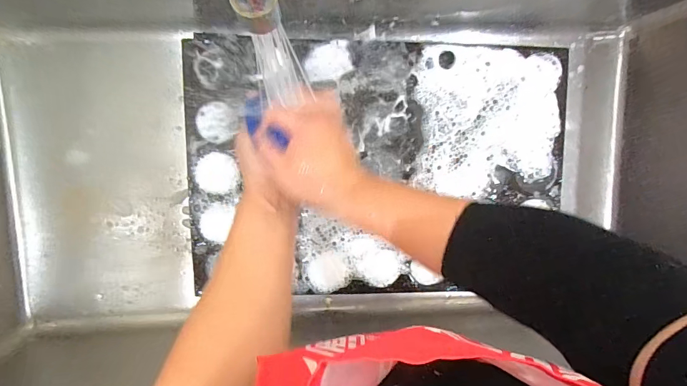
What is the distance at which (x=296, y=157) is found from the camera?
1.142 ft

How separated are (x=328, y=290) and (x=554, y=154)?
42.4 centimetres

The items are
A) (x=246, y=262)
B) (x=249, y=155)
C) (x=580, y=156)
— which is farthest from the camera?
(x=580, y=156)

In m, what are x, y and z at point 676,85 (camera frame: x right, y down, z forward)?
(0.519, -0.167, 0.610)

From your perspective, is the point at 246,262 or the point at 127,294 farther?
the point at 127,294

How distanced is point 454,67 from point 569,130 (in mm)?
276

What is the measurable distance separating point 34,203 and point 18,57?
231mm

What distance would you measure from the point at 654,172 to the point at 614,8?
0.282 m

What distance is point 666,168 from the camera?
642 millimetres

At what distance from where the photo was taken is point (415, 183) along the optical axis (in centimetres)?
61.9

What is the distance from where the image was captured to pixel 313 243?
2.032 ft

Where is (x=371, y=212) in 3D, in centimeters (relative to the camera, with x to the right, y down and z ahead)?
(2.4, 1.7, 32.8)

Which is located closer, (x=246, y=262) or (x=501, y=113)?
(x=246, y=262)

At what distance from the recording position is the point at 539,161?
0.628 meters

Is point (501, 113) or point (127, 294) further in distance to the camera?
point (127, 294)

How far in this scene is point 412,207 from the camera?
12.61 inches

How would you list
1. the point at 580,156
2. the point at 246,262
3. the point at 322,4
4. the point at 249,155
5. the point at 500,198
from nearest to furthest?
1. the point at 246,262
2. the point at 249,155
3. the point at 322,4
4. the point at 500,198
5. the point at 580,156

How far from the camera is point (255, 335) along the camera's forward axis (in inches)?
12.31

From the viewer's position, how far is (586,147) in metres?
0.704

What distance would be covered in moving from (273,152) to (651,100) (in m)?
0.660

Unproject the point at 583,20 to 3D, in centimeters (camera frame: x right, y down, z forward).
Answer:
(40.1, -28.8, 65.4)

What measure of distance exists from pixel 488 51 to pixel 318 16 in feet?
0.866

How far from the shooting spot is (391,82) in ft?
1.944
